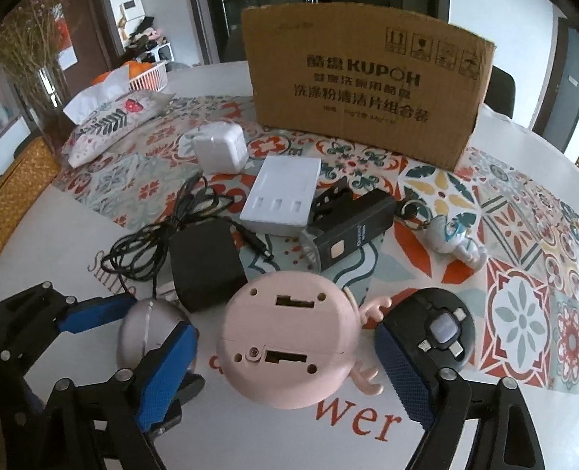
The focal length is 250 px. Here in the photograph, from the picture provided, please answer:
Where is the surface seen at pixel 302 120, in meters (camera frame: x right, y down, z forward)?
(0.015, -0.125, 0.248)

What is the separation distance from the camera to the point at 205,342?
0.441ft

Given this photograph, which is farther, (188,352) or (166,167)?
(166,167)

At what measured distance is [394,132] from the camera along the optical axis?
0.211 m

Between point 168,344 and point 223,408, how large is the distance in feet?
0.193

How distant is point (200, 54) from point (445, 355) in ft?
6.806

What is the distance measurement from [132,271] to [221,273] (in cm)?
8.6

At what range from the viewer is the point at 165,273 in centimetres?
16.2

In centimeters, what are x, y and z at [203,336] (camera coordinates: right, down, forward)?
(-5.4, 6.2, 13.7)

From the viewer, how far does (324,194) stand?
0.603ft

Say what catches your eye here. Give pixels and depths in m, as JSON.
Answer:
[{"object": "small figure keychain", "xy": [457, 241], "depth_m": 0.141}, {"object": "black lamp", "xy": [349, 229], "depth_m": 0.146}, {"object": "cardboard box", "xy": [365, 89], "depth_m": 0.188}, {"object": "egg", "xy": [145, 333], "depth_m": 0.110}, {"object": "black round gadget", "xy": [437, 333], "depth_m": 0.102}]

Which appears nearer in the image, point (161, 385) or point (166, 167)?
point (161, 385)

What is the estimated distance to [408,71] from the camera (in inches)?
6.09

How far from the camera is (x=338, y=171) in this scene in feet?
0.721

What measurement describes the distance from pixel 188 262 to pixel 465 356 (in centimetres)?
16.7

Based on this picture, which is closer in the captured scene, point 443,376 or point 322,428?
point 443,376

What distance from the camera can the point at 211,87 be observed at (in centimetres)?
43.3

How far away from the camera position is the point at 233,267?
13.5 centimetres
